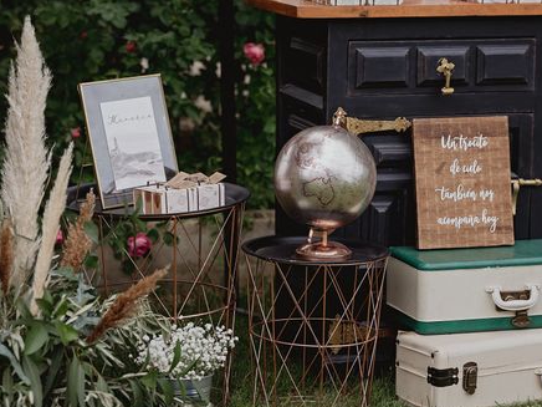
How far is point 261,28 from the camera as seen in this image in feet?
17.3

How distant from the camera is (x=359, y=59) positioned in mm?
3891

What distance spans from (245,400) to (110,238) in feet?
2.11

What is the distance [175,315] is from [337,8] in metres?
1.02

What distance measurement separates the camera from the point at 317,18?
3853mm

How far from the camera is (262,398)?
3.93 metres

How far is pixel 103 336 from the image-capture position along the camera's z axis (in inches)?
135

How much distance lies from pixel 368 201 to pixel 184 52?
165 centimetres

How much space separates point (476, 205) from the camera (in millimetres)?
4047

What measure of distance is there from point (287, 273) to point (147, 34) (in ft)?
5.03

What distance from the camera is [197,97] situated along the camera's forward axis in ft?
17.5

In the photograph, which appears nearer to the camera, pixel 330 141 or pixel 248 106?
pixel 330 141

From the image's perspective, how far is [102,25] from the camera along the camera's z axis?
17.1 ft

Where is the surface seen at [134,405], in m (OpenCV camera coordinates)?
(-0.37, 0.54, 3.48)

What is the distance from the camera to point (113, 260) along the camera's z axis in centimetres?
511

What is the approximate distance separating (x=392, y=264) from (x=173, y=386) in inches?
32.2

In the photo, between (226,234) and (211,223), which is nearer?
(226,234)

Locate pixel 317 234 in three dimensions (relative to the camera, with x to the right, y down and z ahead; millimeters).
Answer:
(141, 94, 3905)

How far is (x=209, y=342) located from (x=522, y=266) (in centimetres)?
98

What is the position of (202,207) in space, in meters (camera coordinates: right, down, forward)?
(-0.20, 0.01, 3.74)

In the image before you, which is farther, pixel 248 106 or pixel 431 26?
pixel 248 106
